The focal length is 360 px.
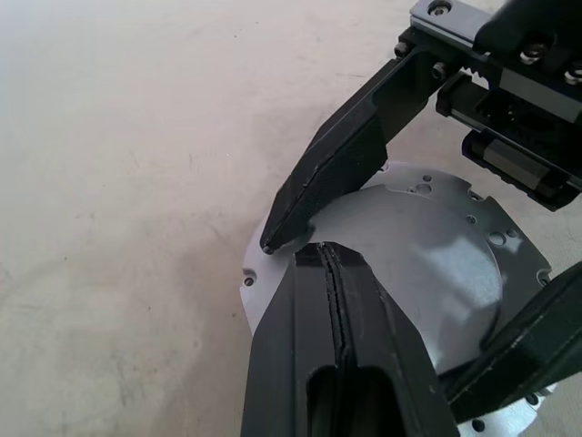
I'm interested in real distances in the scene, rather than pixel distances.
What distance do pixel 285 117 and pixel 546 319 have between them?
0.151 metres

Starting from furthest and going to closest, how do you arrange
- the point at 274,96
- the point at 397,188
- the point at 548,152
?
the point at 274,96 > the point at 397,188 > the point at 548,152

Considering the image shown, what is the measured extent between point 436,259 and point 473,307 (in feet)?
0.057

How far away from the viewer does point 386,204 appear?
0.413 ft

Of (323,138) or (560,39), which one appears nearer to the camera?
(560,39)

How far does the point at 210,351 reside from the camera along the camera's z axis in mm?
126

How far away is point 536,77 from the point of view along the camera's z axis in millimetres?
85

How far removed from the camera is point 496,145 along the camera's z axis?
10.9cm

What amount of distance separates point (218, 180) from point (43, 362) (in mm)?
100

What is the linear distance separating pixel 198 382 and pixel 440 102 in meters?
0.123

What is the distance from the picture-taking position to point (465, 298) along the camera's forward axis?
10.6cm

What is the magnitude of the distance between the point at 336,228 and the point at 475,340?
0.053m

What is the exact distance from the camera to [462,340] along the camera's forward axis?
101mm

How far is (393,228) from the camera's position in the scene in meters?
0.119

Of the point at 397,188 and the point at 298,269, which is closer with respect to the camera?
the point at 298,269

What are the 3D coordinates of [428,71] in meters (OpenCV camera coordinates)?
(0.043, -0.047, 0.111)

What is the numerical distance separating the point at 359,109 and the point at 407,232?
0.139 ft

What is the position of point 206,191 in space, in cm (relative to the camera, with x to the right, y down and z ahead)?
(-3.9, -1.3, 16.8)

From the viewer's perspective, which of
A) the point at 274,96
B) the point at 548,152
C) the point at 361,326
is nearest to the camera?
the point at 361,326

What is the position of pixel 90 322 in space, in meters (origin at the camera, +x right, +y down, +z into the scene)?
(-0.077, 0.039, 0.137)

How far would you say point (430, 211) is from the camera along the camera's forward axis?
0.121m

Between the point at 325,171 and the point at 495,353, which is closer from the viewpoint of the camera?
the point at 495,353

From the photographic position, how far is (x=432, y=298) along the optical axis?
10.7 centimetres
